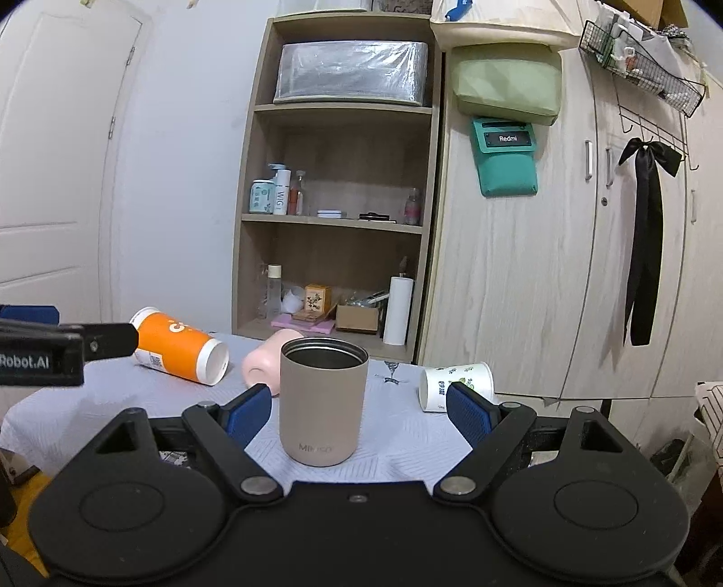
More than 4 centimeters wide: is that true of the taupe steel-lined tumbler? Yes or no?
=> Yes.
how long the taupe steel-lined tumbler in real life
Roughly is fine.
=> It comes to about 12 centimeters.
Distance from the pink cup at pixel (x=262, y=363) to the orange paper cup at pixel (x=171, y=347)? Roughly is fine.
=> My estimate is 12 centimeters.
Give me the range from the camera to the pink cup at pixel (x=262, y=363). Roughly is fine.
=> It's 38 centimeters away.
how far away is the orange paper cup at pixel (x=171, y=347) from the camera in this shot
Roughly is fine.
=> Roughly 37 centimeters from the viewpoint.
